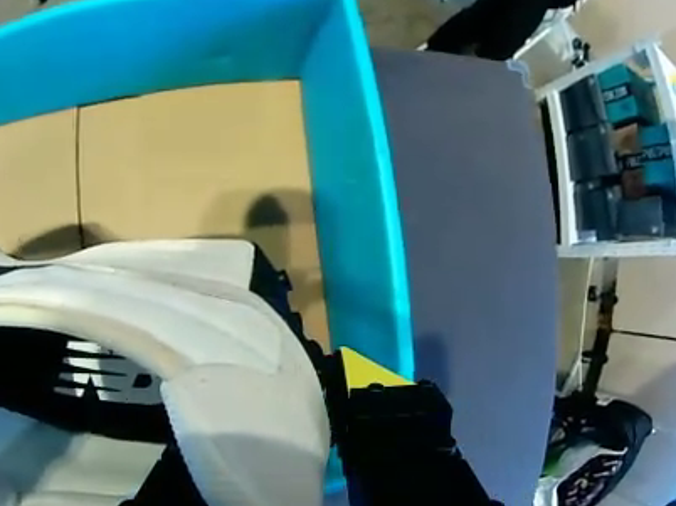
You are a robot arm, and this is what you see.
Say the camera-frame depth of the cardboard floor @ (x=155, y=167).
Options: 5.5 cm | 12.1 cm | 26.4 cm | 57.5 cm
26.4 cm
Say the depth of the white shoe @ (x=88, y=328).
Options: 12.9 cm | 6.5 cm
6.5 cm
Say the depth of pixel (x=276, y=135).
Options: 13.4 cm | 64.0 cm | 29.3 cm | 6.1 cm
29.3 cm
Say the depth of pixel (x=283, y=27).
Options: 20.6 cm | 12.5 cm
20.6 cm
